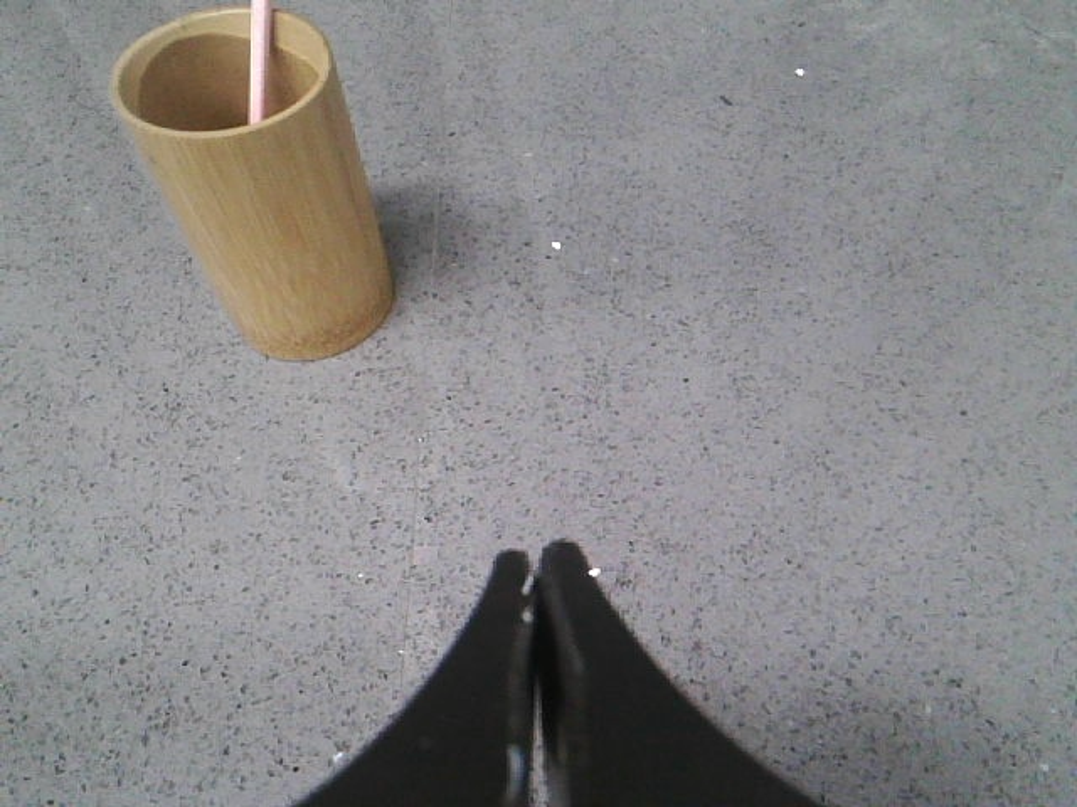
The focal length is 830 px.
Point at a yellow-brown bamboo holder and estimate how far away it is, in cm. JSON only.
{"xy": [271, 202], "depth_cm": 30.9}
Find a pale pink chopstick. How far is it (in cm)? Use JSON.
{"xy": [256, 100], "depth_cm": 33.2}
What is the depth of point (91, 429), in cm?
37.2
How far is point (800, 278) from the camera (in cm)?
41.1
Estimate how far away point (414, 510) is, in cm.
34.4
